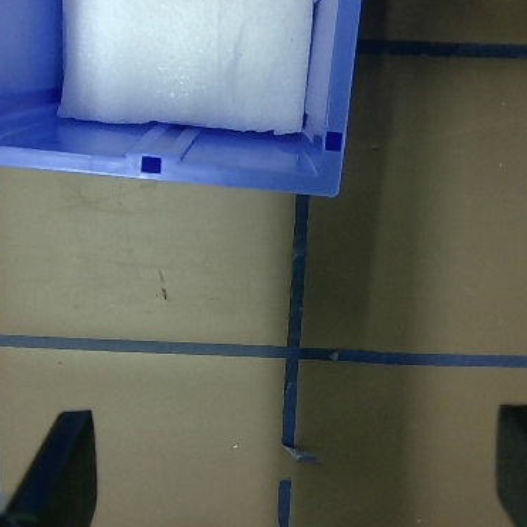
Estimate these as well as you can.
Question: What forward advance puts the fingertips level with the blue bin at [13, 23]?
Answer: 22.8 cm or so.

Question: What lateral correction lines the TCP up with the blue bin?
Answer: 14.3 cm left to line up with the blue bin.

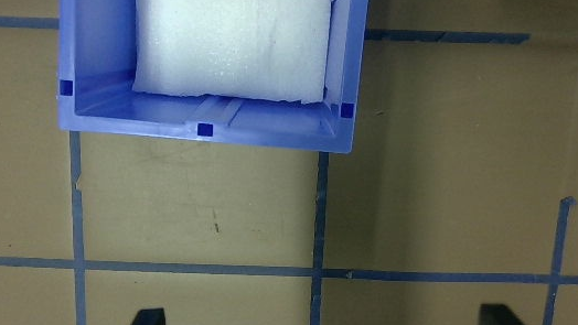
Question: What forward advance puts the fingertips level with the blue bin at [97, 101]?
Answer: 22.9 cm or so.

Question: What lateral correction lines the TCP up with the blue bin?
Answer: 14.9 cm left to line up with the blue bin.

